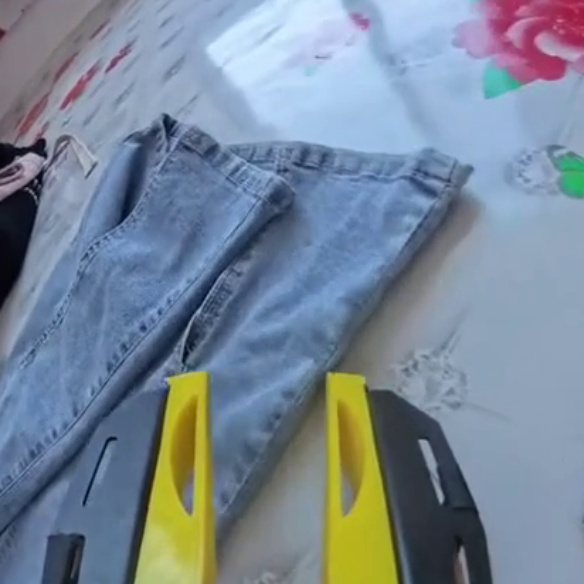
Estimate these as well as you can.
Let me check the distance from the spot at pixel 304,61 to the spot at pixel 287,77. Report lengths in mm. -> 21 mm
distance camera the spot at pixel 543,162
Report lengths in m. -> 0.172 m
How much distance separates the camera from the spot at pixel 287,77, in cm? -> 31.2 cm
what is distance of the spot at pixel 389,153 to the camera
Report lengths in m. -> 0.221 m
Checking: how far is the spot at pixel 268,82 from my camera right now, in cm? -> 32.3 cm
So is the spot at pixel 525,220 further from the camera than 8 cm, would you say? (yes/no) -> Yes
